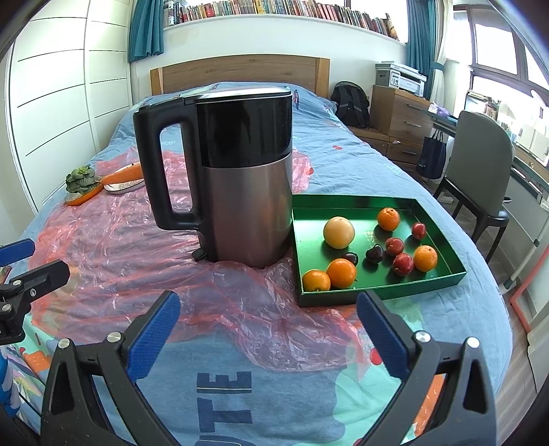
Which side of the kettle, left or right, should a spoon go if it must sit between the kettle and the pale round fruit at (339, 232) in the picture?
right

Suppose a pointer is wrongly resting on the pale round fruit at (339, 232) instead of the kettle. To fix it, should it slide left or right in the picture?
left

